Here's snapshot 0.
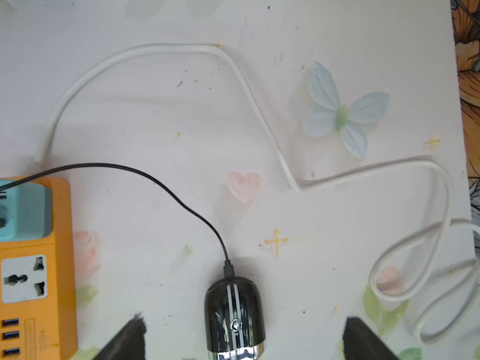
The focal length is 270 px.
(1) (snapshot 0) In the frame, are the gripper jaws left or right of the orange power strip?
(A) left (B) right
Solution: B
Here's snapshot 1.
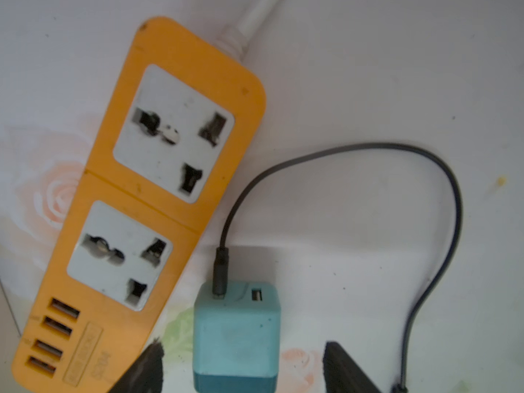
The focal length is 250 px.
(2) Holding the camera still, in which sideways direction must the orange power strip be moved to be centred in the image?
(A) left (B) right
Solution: B
